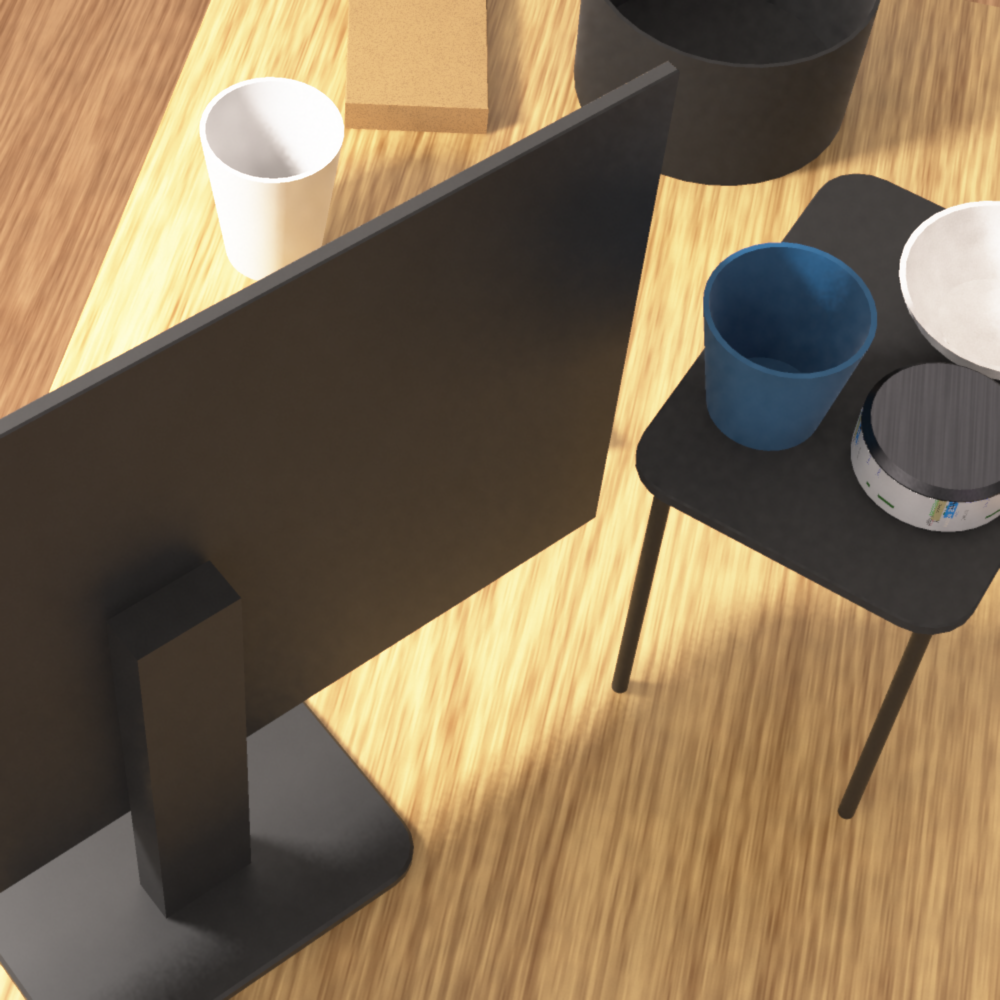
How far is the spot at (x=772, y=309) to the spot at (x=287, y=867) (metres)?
0.4

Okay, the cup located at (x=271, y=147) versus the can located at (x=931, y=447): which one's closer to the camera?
can

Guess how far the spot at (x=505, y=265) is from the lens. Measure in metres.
1.0

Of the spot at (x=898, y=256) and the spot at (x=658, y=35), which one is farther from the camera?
spot at (x=658, y=35)

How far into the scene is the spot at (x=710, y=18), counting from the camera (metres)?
1.7

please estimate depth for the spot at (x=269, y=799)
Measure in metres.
1.3

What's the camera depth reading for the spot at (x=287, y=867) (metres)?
1.3

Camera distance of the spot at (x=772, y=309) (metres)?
1.2

